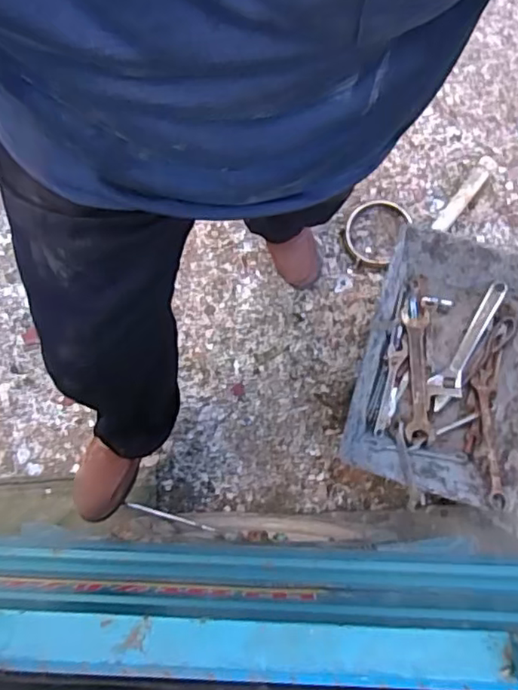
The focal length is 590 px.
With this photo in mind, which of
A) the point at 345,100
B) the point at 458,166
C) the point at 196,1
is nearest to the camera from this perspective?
the point at 196,1

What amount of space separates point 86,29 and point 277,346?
3.314 ft

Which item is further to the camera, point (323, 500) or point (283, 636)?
point (323, 500)

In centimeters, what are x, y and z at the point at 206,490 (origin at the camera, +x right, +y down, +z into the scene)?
(-10.0, 27.9, 115.5)

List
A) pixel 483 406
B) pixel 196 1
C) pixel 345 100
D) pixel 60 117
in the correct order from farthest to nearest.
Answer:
1. pixel 483 406
2. pixel 60 117
3. pixel 345 100
4. pixel 196 1

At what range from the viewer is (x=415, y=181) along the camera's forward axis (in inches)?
49.85

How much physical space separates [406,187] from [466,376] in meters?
0.43

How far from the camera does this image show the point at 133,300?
1.913ft

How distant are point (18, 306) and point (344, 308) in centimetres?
70.2

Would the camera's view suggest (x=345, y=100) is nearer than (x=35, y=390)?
Yes

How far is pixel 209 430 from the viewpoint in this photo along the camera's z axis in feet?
3.87

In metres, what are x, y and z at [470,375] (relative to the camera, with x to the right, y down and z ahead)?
(0.415, 0.059, 1.151)

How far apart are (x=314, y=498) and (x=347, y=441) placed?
0.14 m

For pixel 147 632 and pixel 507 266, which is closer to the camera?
pixel 147 632

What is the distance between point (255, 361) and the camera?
1203mm

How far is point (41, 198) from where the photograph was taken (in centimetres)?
50.3

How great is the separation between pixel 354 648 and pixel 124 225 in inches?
15.11

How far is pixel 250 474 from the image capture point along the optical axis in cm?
115.3

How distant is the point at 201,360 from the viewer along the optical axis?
1.21m

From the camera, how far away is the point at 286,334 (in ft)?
3.98

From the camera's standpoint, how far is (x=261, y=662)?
36.6 cm

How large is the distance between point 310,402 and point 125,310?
0.66 m

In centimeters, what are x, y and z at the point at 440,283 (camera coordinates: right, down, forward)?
(37.0, -12.6, 118.6)
